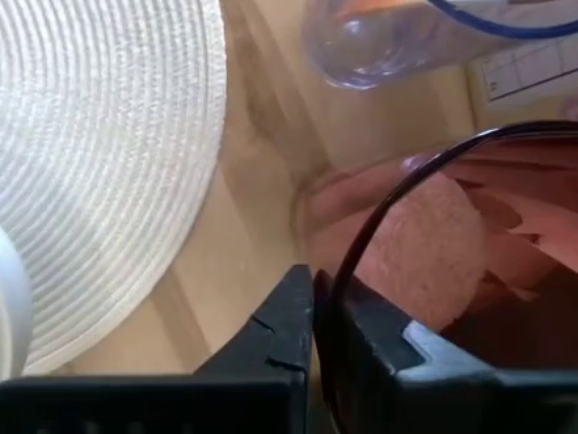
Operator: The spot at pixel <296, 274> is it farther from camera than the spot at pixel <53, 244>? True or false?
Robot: False.
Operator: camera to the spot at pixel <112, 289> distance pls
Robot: 23.4 cm.
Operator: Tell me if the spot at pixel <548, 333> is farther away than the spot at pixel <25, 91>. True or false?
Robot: False.
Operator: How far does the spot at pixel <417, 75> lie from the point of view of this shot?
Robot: 24.4 cm.
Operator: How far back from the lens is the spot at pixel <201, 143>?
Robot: 23.2 cm.
